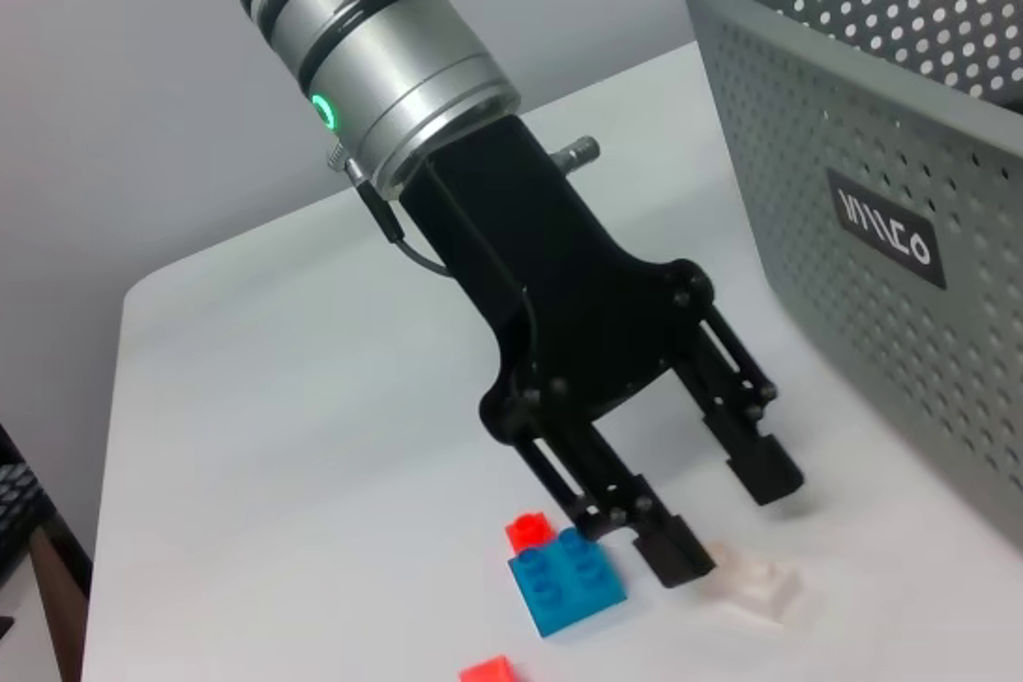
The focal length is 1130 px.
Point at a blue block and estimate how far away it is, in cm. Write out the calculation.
Pixel: (566, 579)
Opposite edges: (523, 598), (606, 559)
Apparent size = √((606 - 523)² + (598 - 559)²) = 92 px
True size ≈ 3.2 cm
Distance = focal length · true size / apparent size = 1130 · 3.2 / 92 = 39.3 cm
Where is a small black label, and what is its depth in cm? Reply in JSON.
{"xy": [883, 223], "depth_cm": 33.4}
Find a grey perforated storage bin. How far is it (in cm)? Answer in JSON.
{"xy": [924, 317], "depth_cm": 33.3}
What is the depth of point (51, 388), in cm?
83.2
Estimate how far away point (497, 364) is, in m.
0.544
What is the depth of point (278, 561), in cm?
47.7
